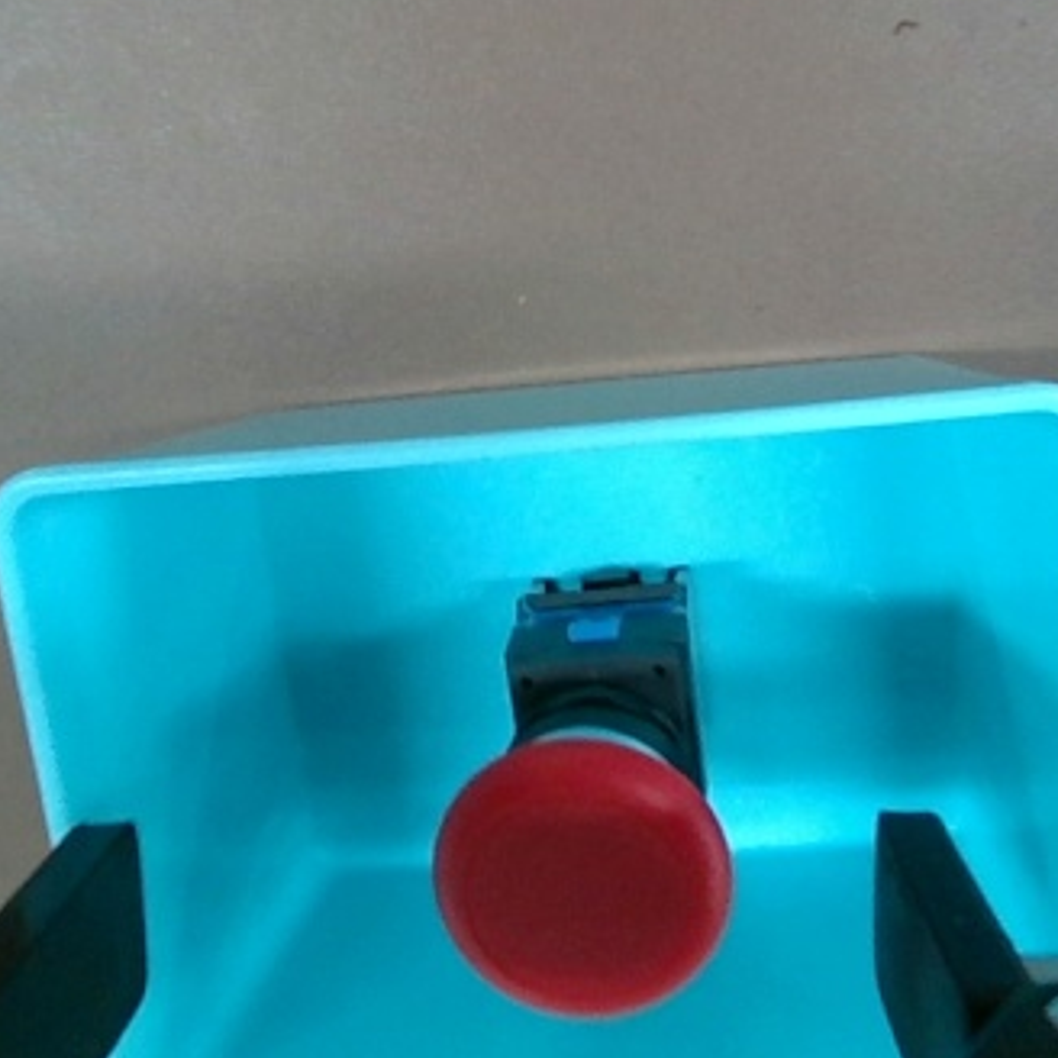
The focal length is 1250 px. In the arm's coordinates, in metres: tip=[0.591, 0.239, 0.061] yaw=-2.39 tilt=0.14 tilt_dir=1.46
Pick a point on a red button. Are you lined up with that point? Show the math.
Red button: pixel (585, 882)
Going straight down, the gripper lands at: (515, 848)
Error right in the image ≈ 0.011 m
Error up in the image ≈ 0.002 m
Image right, in the arm's axes = (cos(yaw), sin(yaw)) = (cos(-2.39), sin(-2.39)) = (-0.731, -0.683)
Image up, in the arm's axes = (-sin(yaw), cos(yaw)) = (0.683, -0.731)
Move = error right × image right + error up × image up = 0.011 × (-0.731, -0.683) + 0.002 × (0.683, -0.731) = (-0.007, -0.009) m
New position = tip + move = (0.591, 0.239) + (-0.007, -0.009) = (0.584, 0.230) m
Length of the move = √((-0.007)² + (-0.009)²) = 0.011 m
Lined up (within 0.02 m)? 0.011 < 0.02, so yes
